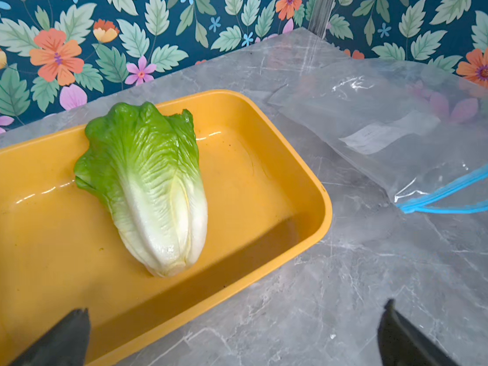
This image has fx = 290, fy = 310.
How much jaw opening does the cabbage require (mm)?
Answer: 110
Measure longest side of the cabbage. (Unit: mm)
Answer: 174
What's the range from the camera to the yellow tray (mm)?
Answer: 323
